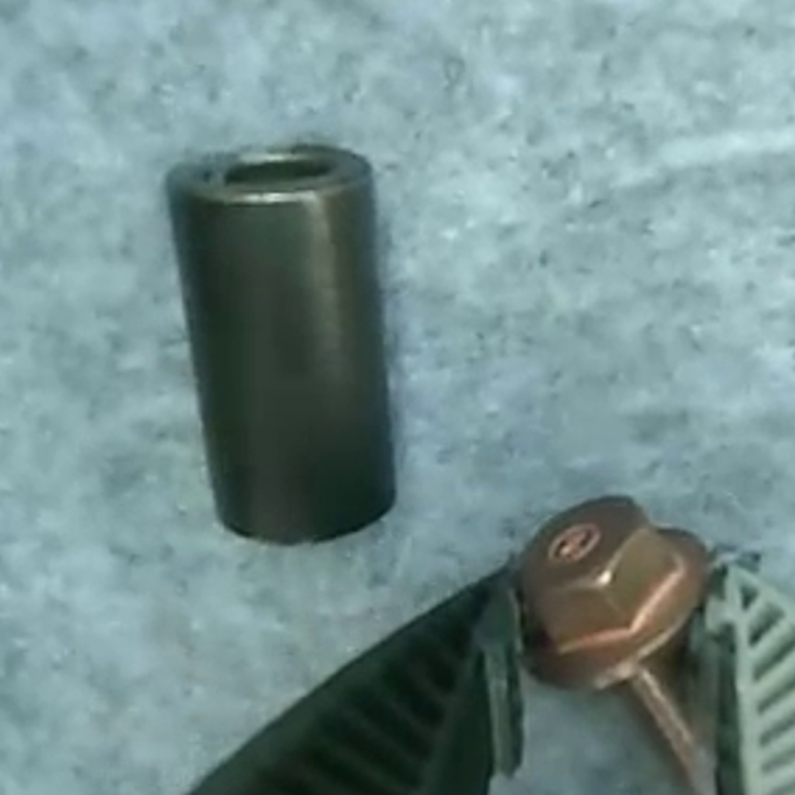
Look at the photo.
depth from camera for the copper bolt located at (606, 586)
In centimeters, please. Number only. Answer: 12
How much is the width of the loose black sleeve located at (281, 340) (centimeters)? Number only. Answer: 2
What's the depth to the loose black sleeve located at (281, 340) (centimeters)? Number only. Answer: 11
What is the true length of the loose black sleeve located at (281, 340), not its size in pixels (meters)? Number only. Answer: 0.04
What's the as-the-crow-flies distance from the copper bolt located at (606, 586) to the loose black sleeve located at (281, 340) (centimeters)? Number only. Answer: 4
